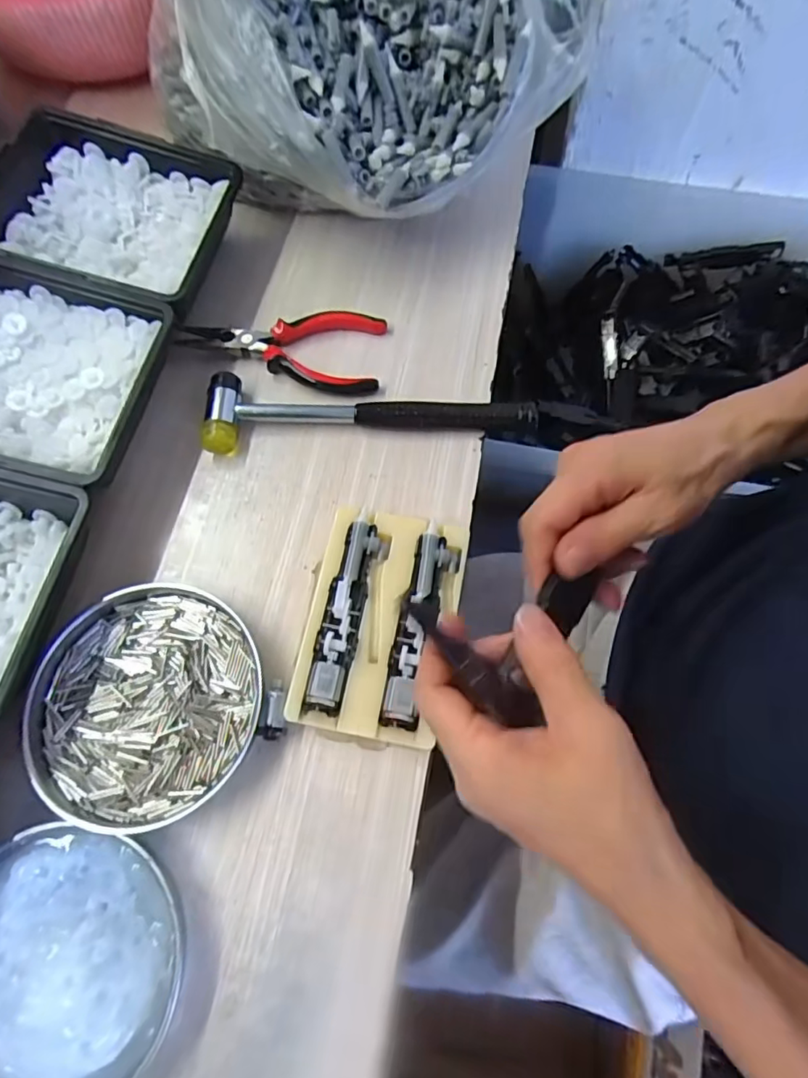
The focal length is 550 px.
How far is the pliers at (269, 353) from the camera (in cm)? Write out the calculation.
Edge pixels: (176, 343), (387, 325)
Real size across the line of sight ≈ 16.3 cm
Size in pixels = √((387 - 176)² + (343 - 325)²) = 212 px
Distance = focal length · real size / size in pixels = 550 · 16.3 / 212 = 42.3 cm
